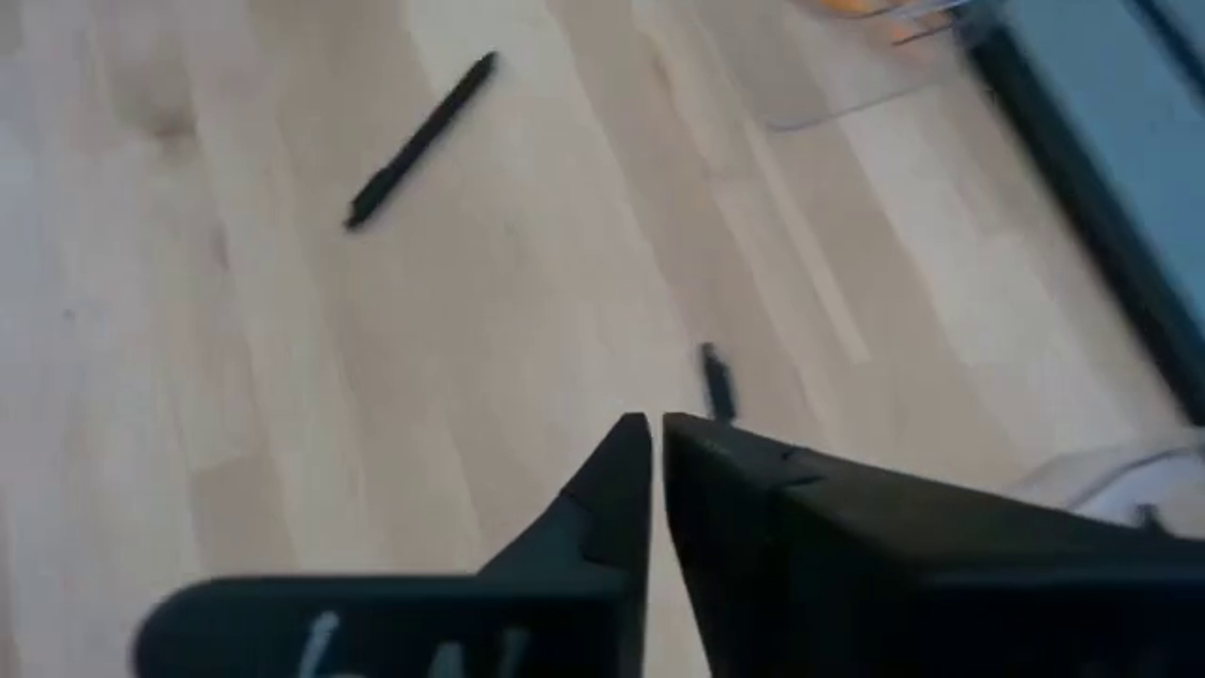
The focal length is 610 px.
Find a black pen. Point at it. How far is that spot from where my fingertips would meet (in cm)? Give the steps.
Where the fingertips would meet: at (659, 438), depth: about 10.9 cm
Black pen: at (369, 198), depth: about 36.1 cm
Ahead = object depth - fingertip depth = 36.1 - 10.9 = 25.2 cm
Right of the fingertips: about -14.7 cm
Down from the fingertips: about -9.9 cm
Total distance = sqrt(ahead^2 + right^2 + down^2) = sqrt(25.2^2 + (-14.7)^2 + (-9.9)^2) = 30.8 cm
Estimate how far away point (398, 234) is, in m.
0.361
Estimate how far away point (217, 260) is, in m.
0.356
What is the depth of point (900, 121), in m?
0.382
